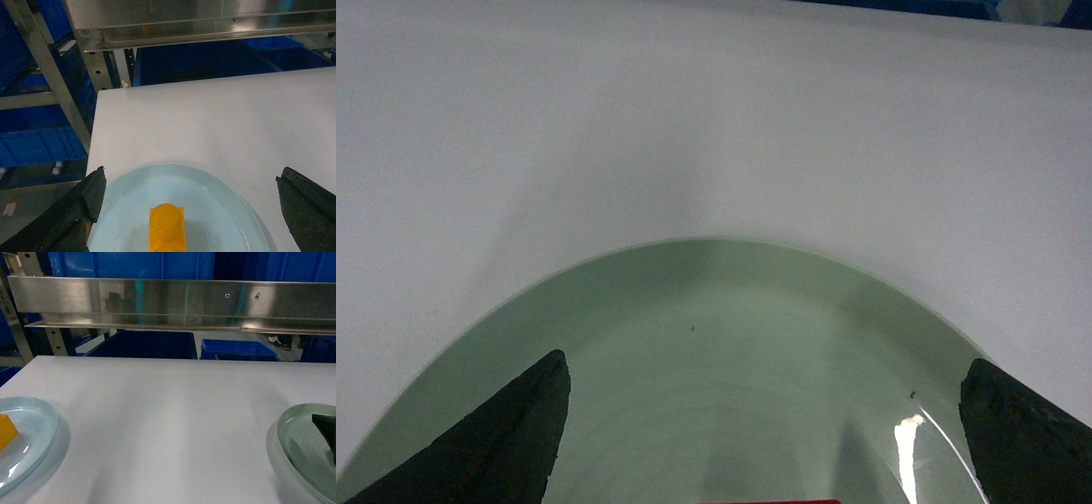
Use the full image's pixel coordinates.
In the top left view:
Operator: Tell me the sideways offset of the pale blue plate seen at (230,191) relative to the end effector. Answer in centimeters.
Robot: 5.6 centimeters to the right, roughly.
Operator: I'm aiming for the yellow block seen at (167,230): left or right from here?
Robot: Looks like left.
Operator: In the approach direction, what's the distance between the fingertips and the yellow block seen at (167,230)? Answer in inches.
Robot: 1.1 inches along the approach axis.
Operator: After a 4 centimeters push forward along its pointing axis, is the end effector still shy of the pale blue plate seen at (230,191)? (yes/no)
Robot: yes
